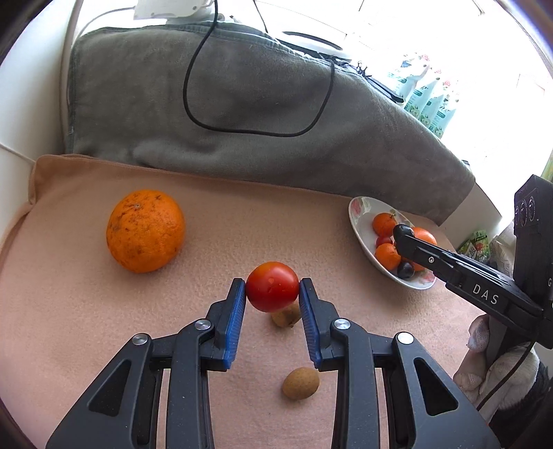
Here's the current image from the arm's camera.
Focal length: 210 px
Between the point at <287, 381> and the point at <225, 295>, the one closer to the camera is the point at <287, 381>.
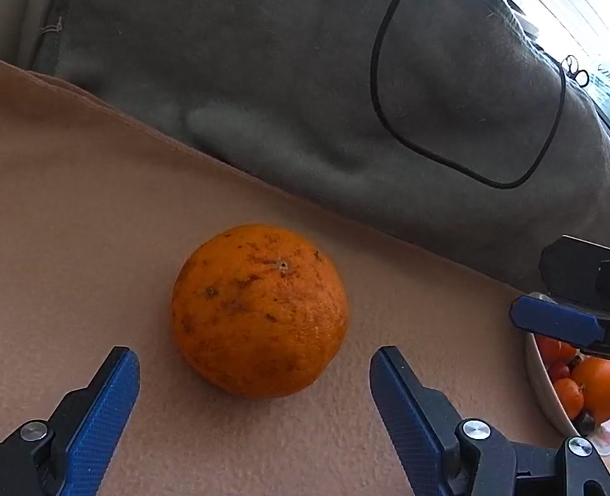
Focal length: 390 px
Between the point at <22, 197> and the point at <364, 237>, the one closer to the camera is the point at <22, 197>.
